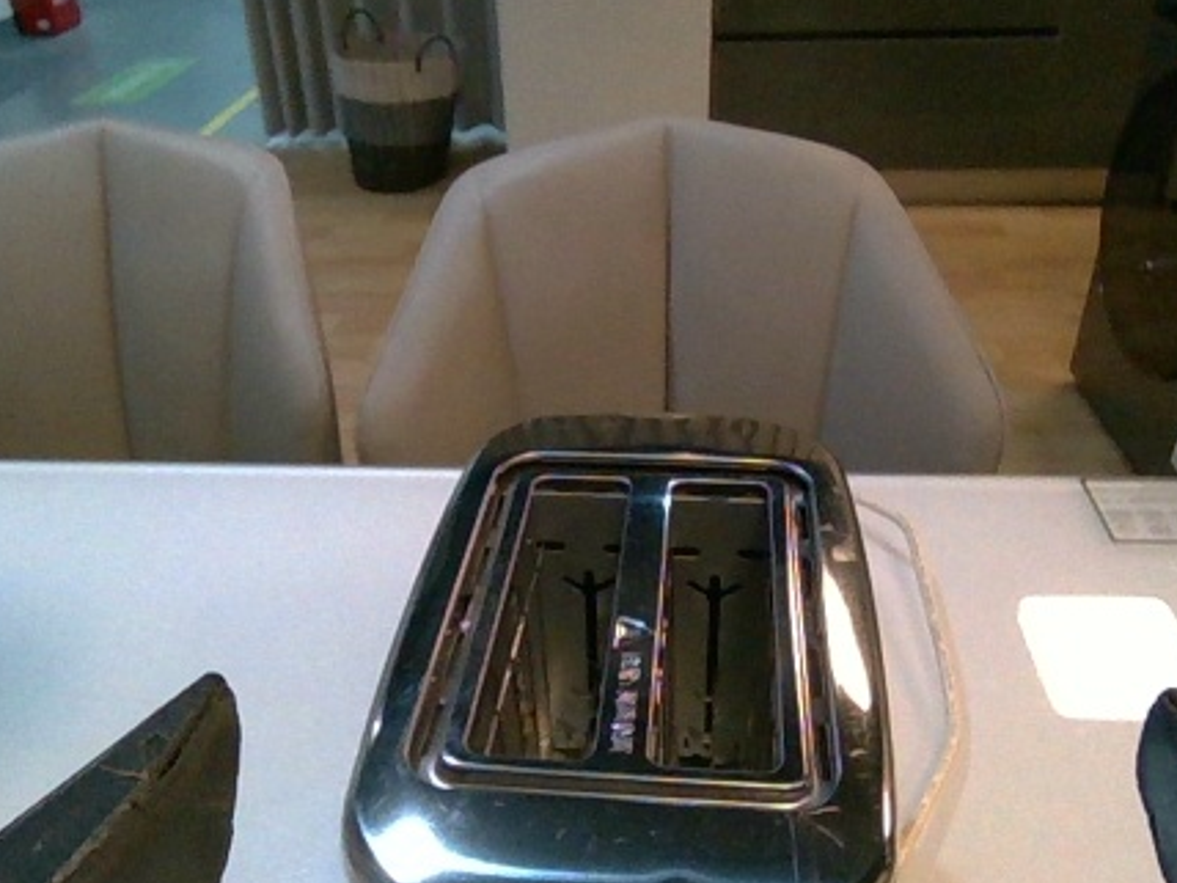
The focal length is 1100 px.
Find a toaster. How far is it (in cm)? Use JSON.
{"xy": [617, 834], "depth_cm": 28.9}
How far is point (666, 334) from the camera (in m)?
0.94
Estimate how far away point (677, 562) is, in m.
0.44
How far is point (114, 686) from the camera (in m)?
0.61
